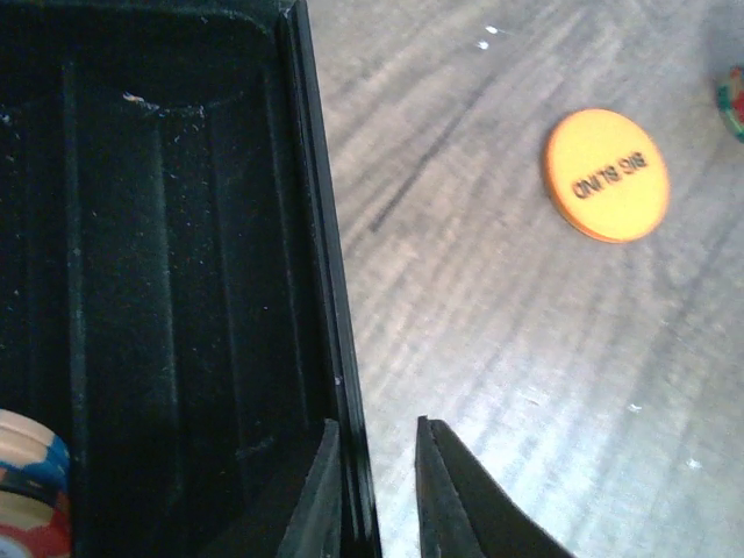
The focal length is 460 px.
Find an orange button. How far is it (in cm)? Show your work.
Location: (606, 169)
Edge pixels: (564, 120), (648, 231)
Apparent size = √((648 - 564)² + (231 - 120)²) = 139 px
Physical size ≈ 4.8 cm
Depth = focal length · physical size / apparent size = 460 · 4.8 / 139 = 15.9 cm
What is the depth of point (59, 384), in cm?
10.3
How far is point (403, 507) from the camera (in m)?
0.122
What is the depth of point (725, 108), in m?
0.181
